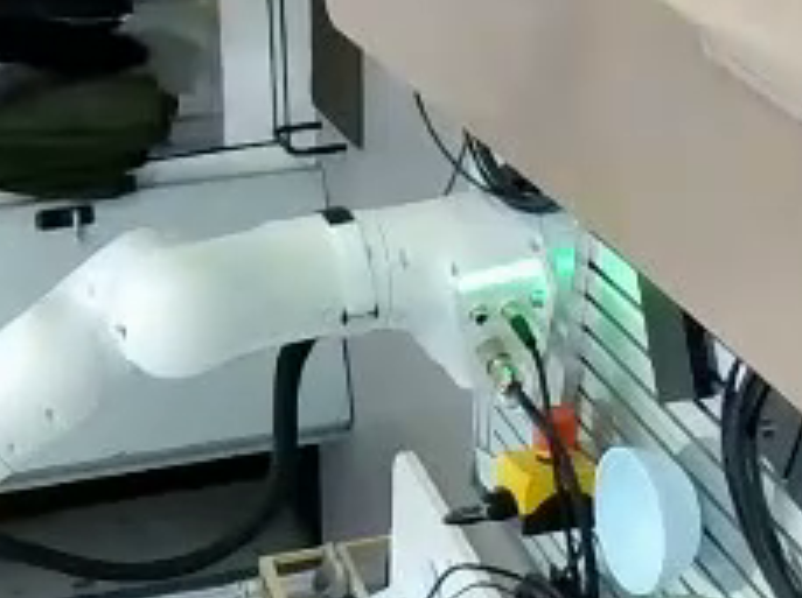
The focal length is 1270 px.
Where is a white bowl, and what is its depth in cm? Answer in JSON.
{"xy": [649, 501], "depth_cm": 89.0}
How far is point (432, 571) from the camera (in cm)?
140.3
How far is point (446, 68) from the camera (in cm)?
88.2
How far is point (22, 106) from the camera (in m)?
4.400
